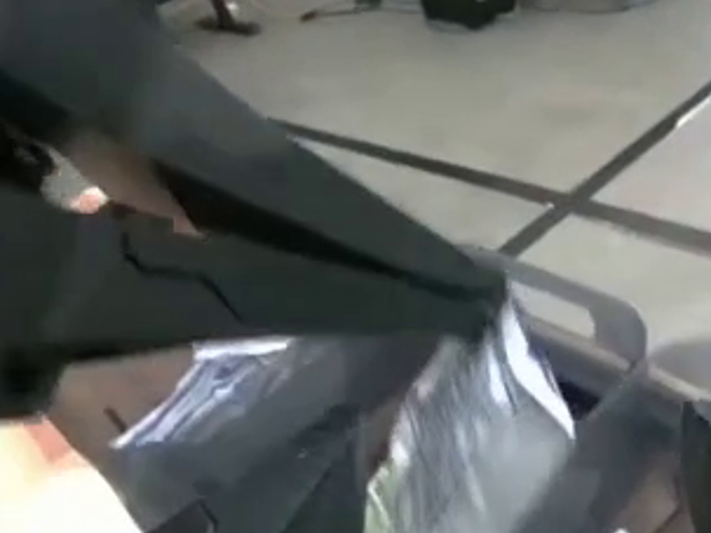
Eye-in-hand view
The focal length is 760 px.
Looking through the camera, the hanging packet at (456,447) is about 10.2 cm away.
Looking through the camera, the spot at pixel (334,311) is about 11.0 cm away.
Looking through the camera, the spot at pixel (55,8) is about 9.9 cm away.
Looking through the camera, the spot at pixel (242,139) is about 11.0 cm away.
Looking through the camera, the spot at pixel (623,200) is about 205.4 cm away.
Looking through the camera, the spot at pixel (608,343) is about 32.4 cm away.
